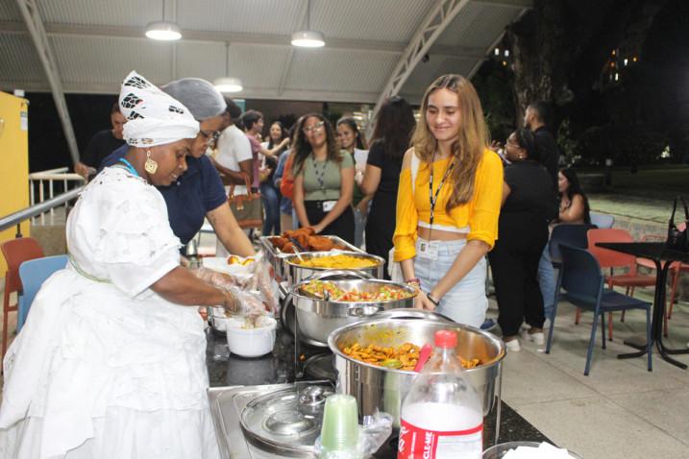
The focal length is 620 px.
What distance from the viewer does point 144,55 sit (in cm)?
1178

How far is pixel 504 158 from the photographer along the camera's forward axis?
4.82 meters

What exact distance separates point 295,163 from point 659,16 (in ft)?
22.7

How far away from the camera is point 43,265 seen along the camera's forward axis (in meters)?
3.02

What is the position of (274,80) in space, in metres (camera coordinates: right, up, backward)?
(-1.48, 3.16, -13.02)

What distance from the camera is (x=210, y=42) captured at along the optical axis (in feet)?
38.0

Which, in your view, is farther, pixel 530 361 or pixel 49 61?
pixel 49 61

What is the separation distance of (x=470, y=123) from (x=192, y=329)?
1.22 metres

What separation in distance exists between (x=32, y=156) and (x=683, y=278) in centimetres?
1346

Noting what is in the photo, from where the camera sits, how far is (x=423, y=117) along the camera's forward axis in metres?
2.31

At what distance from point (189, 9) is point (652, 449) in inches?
400

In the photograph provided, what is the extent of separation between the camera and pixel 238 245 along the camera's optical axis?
2.50 meters

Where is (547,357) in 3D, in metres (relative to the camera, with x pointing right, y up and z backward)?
(1.42, -0.90, -4.32)

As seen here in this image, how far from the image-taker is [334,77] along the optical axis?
1329cm

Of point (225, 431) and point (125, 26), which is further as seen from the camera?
point (125, 26)

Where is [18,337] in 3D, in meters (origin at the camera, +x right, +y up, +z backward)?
(-0.82, -0.27, -1.54)

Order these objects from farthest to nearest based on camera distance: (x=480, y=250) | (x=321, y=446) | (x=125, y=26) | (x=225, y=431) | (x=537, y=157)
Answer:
(x=125, y=26) > (x=537, y=157) > (x=480, y=250) > (x=225, y=431) > (x=321, y=446)

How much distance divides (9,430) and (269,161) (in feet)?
21.9

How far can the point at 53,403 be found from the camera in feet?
4.55

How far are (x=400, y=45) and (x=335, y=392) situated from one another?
11.9m

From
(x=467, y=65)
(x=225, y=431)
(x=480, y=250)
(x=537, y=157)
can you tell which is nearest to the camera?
(x=225, y=431)

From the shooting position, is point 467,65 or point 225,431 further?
point 467,65

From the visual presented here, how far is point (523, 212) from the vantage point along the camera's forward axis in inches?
162
